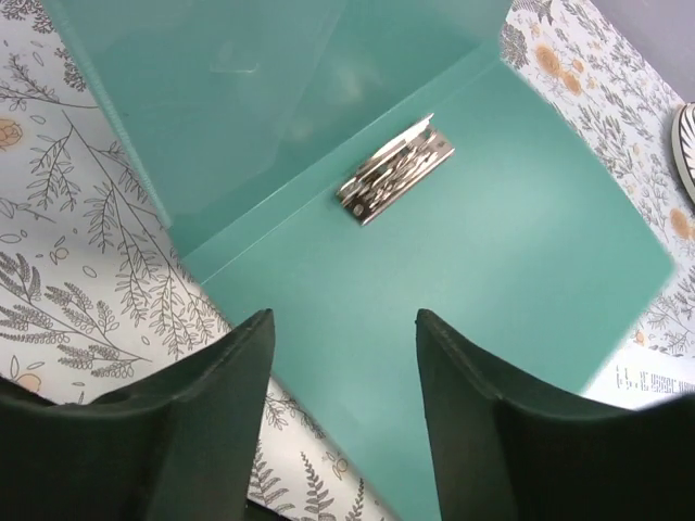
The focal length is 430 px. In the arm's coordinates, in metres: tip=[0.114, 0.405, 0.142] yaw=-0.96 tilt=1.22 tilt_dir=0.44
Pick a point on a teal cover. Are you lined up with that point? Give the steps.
Teal cover: pixel (519, 241)
Where the gripper would land if it went straight down: (259, 354)
Gap right in the picture ≈ 0.177 m
Gap up in the picture ≈ 0.086 m
Picture right, in the arm's axes = (cos(yaw), sin(yaw)) = (cos(-0.96), sin(-0.96)) = (0.574, -0.819)
Picture up, in the arm's axes = (-sin(yaw), cos(yaw)) = (0.819, 0.574)
Move = gap right * picture right + gap up * picture up = 0.177 * (0.574, -0.819) + 0.086 * (0.819, 0.574) = (0.172, -0.096) m
Goal = tip + move = (0.114, 0.405) + (0.172, -0.096) = (0.286, 0.309) m
Distance to move = sqrt(0.172^2 + (-0.096)^2) = 0.197 m
Lined up (within 0.02 m)? 0.197 >= 0.02, so no
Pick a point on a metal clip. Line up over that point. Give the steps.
Metal clip: pixel (402, 163)
Where the gripper would land if it went straight down: (259, 354)
Gap right in the picture ≈ 0.082 m
Gap up in the picture ≈ 0.132 m
Picture right, in the arm's axes = (cos(yaw), sin(yaw)) = (cos(-0.96), sin(-0.96)) = (0.574, -0.819)
Picture up, in the arm's axes = (-sin(yaw), cos(yaw)) = (0.819, 0.574)
Move = gap right * picture right + gap up * picture up = 0.082 * (0.574, -0.819) + 0.132 * (0.819, 0.574) = (0.155, 0.009) m
Goal = tip + move = (0.114, 0.405) + (0.155, 0.009) = (0.269, 0.414) m
Distance to move = sqrt(0.155^2 + 0.009^2) = 0.155 m
Lined up before the move (within 0.02 m)? 0.155 >= 0.02, so no
